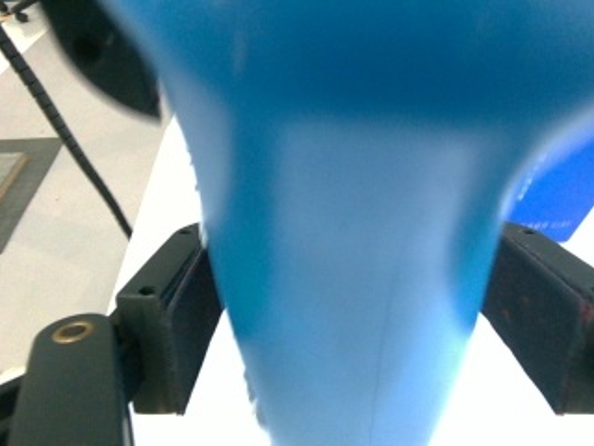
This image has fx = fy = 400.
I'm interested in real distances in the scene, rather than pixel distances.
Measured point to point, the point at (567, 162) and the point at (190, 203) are 30.8 cm apart.
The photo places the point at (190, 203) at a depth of 37.5 cm.
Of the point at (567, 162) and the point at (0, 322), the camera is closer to the point at (567, 162).
